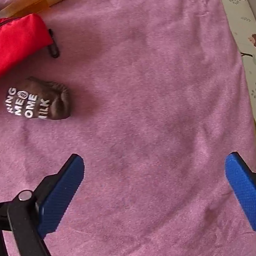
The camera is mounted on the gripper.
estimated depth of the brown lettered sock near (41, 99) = 8.5 inches
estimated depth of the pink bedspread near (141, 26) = 10.8 inches
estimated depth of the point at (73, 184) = 4.2 inches
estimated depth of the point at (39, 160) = 9.0 inches
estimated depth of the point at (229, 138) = 11.4 inches
